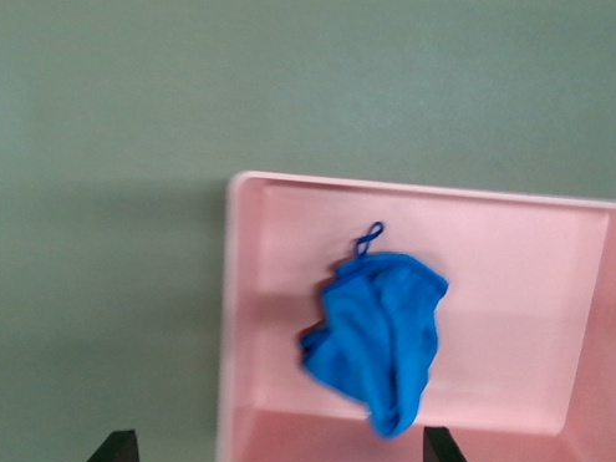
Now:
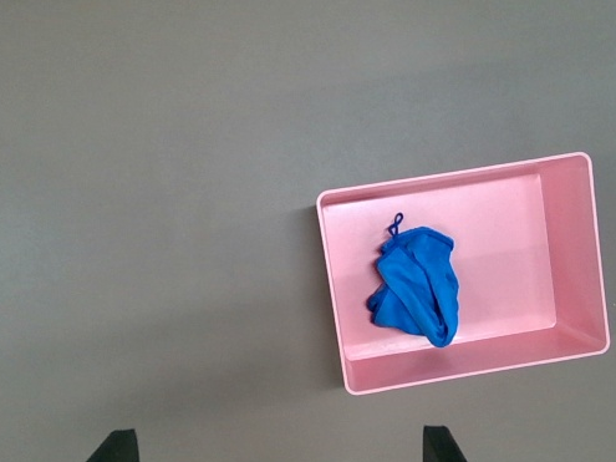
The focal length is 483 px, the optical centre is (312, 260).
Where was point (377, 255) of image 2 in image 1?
[329, 276]
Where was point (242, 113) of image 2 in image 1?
[169, 5]
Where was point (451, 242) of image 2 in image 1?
[444, 284]
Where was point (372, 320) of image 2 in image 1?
[301, 363]
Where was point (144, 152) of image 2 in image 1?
[7, 32]
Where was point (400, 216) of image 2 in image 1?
[378, 226]
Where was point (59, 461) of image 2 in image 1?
out of view
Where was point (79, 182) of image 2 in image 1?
out of view
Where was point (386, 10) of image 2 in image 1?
out of view
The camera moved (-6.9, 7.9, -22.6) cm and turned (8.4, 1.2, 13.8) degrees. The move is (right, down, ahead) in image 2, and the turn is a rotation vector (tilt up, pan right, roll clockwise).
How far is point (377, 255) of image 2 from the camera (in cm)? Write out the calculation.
Match in image 1: (329, 276)
Lens distortion: small
Without the rotation = (329, 276) rotated by (-8.4, -1.2, -13.8) degrees = (331, 344)
Parallax in y = 344 - 255 = 89 px
Pixels from centre = 344 - 260 = 84 px
Depth = (focal length * move down - pixels from centre * move ahead) / parallax = (483 * 7.9 - 84 * (-22.6)) / 89 = (3815.7 - (-1898.4)) / 89 = 5714.1 / 89 = 64.2 cm
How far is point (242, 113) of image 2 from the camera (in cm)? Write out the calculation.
Match in image 1: (169, 5)
Lens distortion: small
Without the rotation = (169, 5) rotated by (-8.4, -1.2, -13.8) degrees = (121, 127)
Parallax in x = 121 - 242 = -121 px
Pixels from centre = 121 - 312 = -191 px
Depth = (focal length * move right - pixels from centre * move ahead) / parallax = (483 * (-6.9) - (-191) * (-22.6)) / (-121) = (-3332.7 - 4316.6) / (-121) = -7649.3 / (-121) = 63.2 cm
